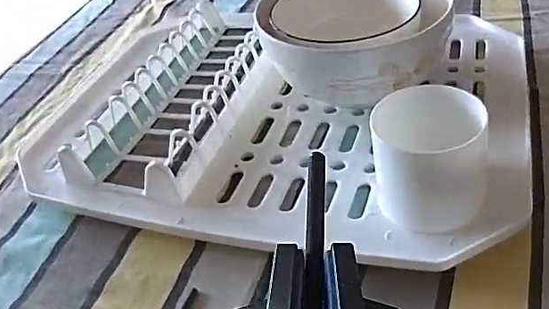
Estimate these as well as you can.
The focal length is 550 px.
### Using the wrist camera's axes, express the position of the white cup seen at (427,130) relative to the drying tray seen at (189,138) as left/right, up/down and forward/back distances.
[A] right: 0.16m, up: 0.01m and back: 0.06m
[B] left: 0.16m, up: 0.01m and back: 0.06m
[A]

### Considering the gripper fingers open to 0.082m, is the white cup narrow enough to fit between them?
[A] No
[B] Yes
[B]

